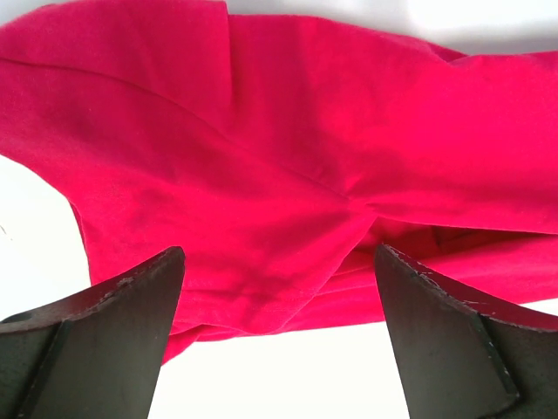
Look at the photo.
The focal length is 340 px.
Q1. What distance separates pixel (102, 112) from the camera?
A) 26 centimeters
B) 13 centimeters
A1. B) 13 centimeters

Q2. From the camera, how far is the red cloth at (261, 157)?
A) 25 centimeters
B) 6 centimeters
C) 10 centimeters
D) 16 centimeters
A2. D) 16 centimeters

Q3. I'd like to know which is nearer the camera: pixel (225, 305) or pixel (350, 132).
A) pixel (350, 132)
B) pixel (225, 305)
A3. A) pixel (350, 132)

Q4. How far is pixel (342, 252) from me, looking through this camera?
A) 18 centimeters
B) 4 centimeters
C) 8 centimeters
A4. A) 18 centimeters

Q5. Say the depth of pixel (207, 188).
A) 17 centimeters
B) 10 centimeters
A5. A) 17 centimeters

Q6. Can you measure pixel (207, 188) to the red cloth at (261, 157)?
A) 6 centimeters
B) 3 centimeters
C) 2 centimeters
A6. B) 3 centimeters

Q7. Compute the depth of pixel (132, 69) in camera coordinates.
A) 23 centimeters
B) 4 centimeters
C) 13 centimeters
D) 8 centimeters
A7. C) 13 centimeters

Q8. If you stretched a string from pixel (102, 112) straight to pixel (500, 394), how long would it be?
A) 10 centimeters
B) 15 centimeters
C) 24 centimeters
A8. B) 15 centimeters

